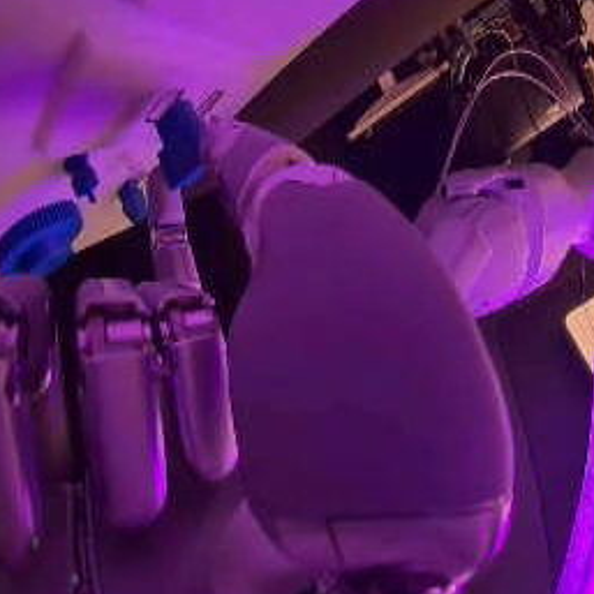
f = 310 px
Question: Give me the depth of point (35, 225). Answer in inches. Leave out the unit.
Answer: 5.1

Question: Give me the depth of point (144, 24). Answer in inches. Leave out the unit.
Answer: 3.0

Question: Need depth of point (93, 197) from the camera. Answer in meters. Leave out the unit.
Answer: 0.128

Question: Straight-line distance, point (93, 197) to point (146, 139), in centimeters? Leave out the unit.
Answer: 4.3

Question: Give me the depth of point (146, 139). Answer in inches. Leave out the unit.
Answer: 6.0

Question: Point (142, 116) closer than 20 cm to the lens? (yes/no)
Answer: Yes

